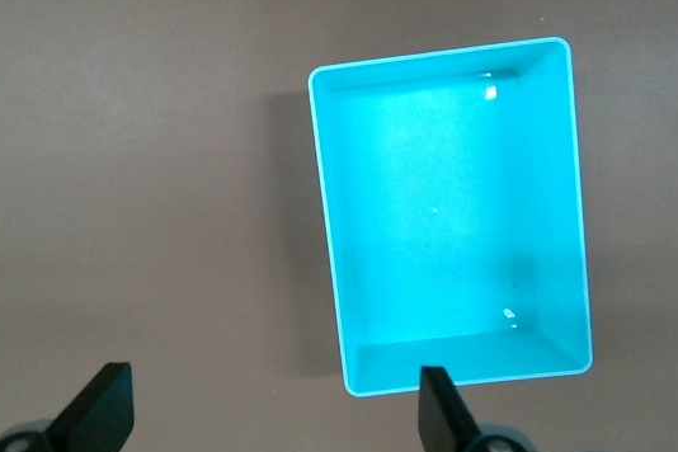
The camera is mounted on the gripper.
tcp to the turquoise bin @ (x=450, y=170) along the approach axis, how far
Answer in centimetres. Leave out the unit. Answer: 39.7
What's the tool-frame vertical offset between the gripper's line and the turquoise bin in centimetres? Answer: 4.6 up
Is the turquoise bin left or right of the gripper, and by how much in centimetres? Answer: 16.9 right
